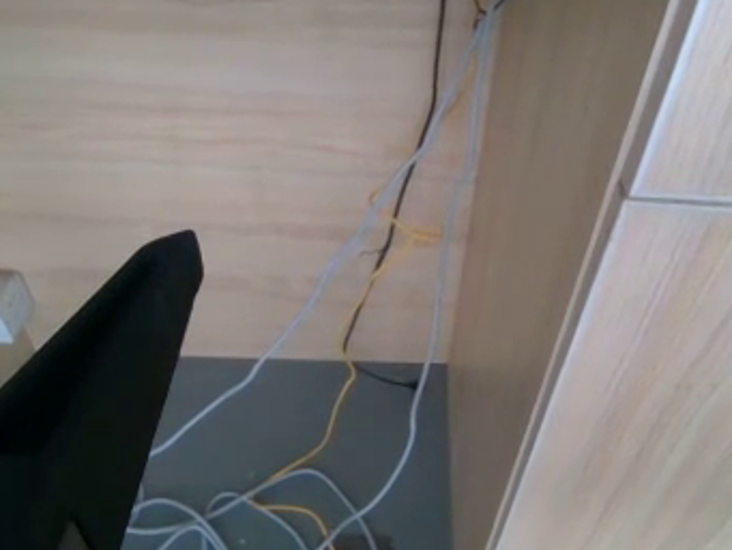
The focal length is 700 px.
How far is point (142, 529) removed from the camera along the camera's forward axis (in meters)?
1.137

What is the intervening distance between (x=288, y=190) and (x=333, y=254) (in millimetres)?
136

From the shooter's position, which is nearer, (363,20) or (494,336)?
(494,336)

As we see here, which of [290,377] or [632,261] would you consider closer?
[632,261]

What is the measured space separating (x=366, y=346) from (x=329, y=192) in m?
0.344

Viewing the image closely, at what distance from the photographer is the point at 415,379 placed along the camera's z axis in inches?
50.38

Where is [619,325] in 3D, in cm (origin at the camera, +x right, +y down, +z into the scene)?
(14.4, 3.0, 40.5)

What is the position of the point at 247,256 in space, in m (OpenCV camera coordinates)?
(-0.181, -0.023, 1.158)

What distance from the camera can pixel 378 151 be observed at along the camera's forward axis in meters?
0.993

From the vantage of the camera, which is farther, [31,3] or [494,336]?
[31,3]

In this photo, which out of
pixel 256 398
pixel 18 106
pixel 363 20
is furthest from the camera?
pixel 256 398

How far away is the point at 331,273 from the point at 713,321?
0.817 m

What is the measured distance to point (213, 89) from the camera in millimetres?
952

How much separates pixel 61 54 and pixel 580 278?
781 mm

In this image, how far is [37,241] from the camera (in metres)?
1.172

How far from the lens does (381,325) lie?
1.244m

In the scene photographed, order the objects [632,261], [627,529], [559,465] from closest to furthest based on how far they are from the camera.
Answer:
[632,261] < [559,465] < [627,529]

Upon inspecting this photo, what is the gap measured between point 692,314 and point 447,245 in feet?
2.347

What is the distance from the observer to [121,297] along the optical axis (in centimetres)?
10.2

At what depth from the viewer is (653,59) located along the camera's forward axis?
0.294 metres

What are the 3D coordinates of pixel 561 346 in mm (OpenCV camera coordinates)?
(120, 46, 437)

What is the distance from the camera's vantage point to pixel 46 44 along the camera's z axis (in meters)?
0.927

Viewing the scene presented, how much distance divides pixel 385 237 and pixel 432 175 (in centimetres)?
14.3
